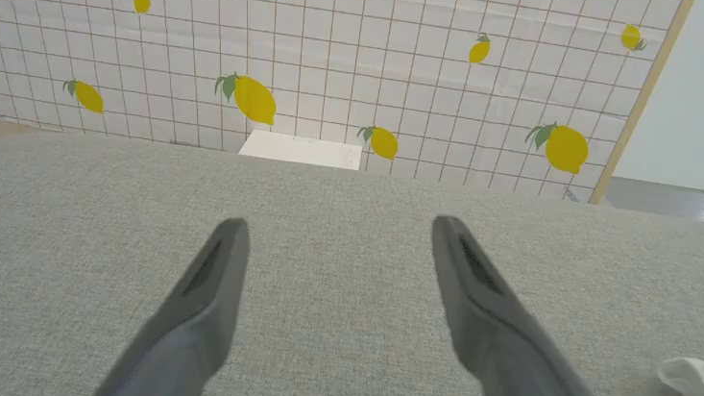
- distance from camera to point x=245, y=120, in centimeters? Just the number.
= 93.3
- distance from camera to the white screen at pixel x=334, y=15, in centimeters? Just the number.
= 81.3
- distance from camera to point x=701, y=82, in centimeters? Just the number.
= 100.3
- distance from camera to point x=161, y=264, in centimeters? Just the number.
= 27.7
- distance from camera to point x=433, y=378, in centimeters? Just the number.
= 23.2
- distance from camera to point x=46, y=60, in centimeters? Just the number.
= 89.3
